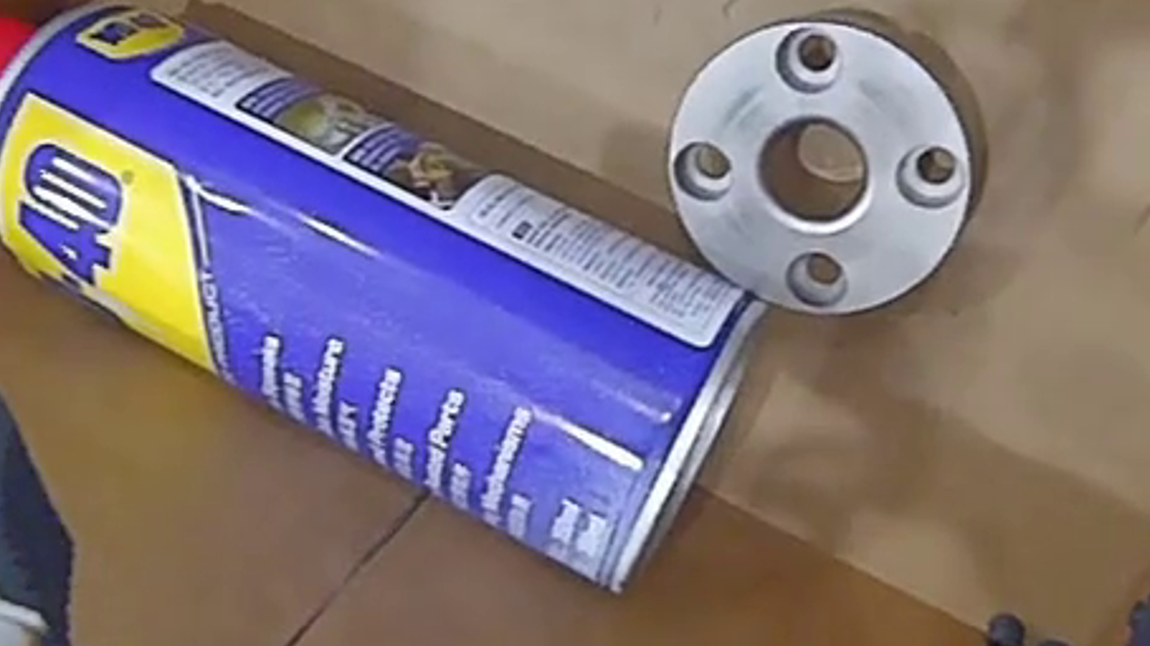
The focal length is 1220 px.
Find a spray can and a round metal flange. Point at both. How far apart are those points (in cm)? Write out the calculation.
Spray can: at (404, 300), depth: about 22.5 cm
Round metal flange: at (809, 178), depth: about 24.2 cm
Difference in the image plane: about 8.1 cm
Depth difference = 24.2 - 22.5 = 1.7 cm
Distance = sqrt(difference in the image plane^2 + depth difference^2) = sqrt(8.1^2 + 1.7^2) = 8.3 cm
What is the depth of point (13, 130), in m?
0.24
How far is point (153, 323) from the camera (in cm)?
24.6
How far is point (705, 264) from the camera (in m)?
0.27
